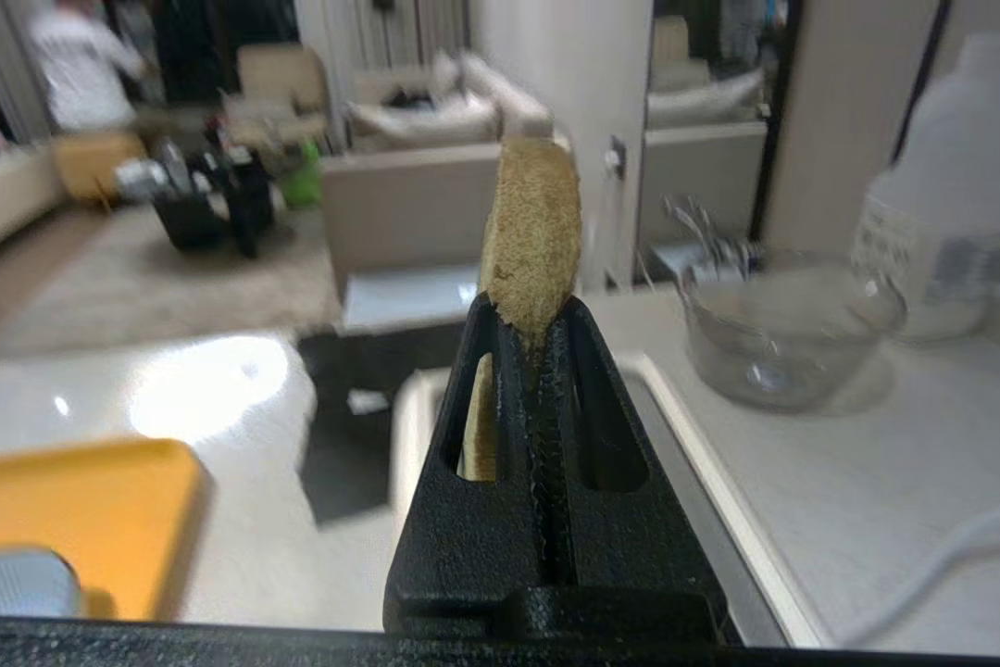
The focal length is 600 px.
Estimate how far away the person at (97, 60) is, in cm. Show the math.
Actual size ≈ 48.5 cm
Edges: (44, 77), (135, 49)
Apparent size = sqrt((135 - 44)^2 + (77 - 49)^2) = 95 px
Distance from the camera = focal length * actual size / apparent size = 600 * 48.5 / 95 = 306.3 cm
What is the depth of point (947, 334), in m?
0.56
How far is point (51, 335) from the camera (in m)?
2.37
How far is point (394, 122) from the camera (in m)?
2.01
